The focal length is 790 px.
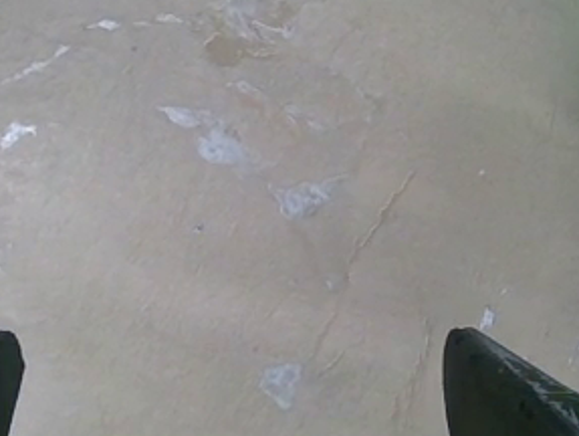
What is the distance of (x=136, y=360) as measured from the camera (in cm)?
28.8

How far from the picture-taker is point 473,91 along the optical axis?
31.0 cm

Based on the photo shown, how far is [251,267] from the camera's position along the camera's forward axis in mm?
296

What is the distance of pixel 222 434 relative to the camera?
29.4cm

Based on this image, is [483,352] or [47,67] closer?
[483,352]

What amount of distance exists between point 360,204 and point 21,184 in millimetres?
126

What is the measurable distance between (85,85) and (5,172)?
4.3cm

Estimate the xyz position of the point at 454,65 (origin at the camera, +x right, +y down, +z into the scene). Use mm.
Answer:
(65, -60, 309)

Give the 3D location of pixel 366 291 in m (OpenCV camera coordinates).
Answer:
(0.029, 0.028, 0.303)

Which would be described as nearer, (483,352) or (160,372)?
(483,352)

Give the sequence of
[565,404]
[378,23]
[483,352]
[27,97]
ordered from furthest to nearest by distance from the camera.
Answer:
1. [378,23]
2. [27,97]
3. [483,352]
4. [565,404]

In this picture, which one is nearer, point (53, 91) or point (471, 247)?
point (53, 91)

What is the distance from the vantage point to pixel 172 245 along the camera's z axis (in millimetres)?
290

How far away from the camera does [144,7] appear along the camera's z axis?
0.288m

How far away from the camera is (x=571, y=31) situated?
318 millimetres

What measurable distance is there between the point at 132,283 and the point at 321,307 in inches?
2.83

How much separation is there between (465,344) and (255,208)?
0.548 feet

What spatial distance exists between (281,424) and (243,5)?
0.522ft

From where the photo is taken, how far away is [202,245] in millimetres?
292

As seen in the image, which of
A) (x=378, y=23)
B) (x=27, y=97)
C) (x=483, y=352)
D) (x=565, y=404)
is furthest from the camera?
(x=378, y=23)

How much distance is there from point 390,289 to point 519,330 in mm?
56

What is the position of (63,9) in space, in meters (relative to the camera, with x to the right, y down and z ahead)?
(-0.082, -0.076, 0.283)

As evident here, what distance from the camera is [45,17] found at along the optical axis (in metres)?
0.282
